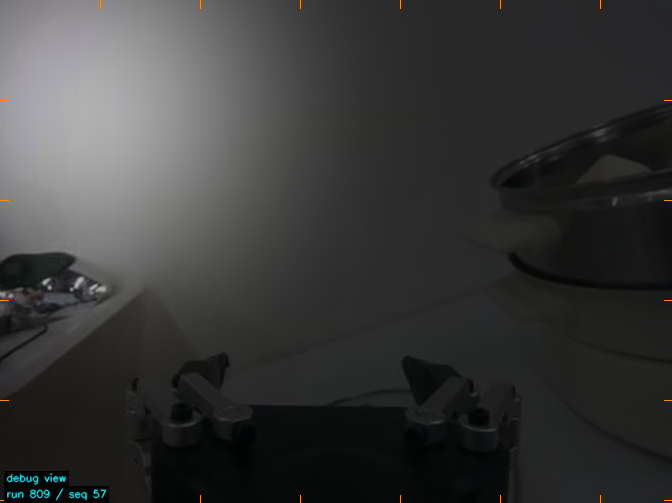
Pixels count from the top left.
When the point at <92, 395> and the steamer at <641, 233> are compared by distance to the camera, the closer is the steamer at <641, 233>.
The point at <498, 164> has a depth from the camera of 701 millimetres.
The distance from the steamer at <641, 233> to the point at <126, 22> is 687 millimetres.
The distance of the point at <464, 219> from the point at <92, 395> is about 713 millimetres.
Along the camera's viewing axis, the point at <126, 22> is 636 millimetres out.
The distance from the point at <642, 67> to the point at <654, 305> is 540 millimetres.
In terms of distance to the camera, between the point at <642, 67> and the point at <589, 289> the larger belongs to the point at <642, 67>.
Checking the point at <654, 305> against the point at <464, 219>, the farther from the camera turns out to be the point at <464, 219>.
